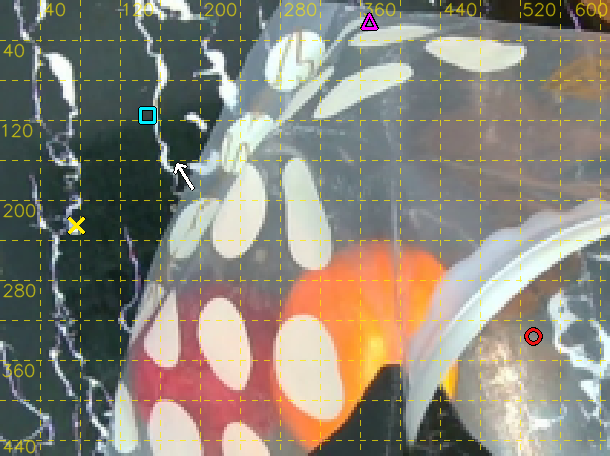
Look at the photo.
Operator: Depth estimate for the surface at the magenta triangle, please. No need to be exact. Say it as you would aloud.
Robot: Three hundred forty-four millimetres
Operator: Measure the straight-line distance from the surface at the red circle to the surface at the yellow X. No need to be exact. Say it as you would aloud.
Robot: Two hundred eleven millimetres
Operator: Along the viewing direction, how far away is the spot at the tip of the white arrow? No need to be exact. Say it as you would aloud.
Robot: Three hundred forty-four millimetres
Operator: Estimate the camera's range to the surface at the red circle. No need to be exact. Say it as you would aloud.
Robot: Three hundred twelve millimetres
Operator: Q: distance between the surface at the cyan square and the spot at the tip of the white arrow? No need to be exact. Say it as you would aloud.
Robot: Twenty-six millimetres
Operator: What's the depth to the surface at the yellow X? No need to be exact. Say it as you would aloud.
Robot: Three hundred forty-four millimetres
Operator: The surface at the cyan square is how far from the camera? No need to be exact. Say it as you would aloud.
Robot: Three hundred forty-nine millimetres
